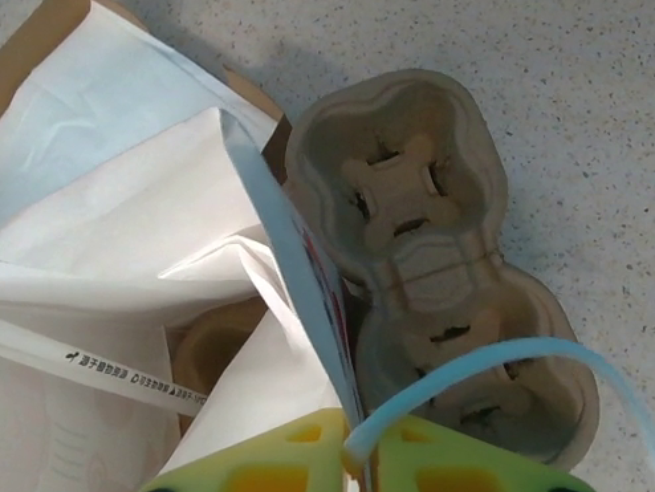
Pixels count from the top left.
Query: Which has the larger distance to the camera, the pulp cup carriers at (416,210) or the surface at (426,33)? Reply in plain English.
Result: Of the pair the pulp cup carriers at (416,210) and the surface at (426,33), the one farther out is the surface at (426,33).
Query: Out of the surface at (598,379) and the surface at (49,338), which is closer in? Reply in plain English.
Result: Comparing the surface at (598,379) and the surface at (49,338), the smaller distance from the camera belongs to the surface at (49,338).
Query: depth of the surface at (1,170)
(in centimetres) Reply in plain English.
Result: The depth of the surface at (1,170) is 38.5 centimeters.
